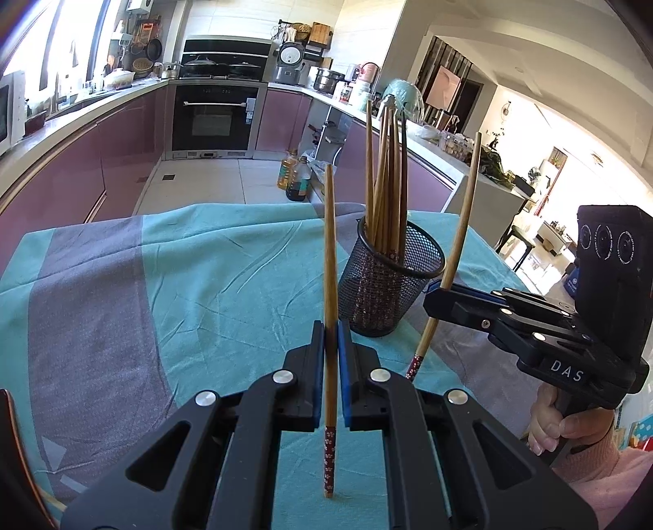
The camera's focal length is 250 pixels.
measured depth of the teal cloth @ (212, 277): 23.8 cm
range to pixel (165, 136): 168.9 cm
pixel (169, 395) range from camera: 14.3 cm
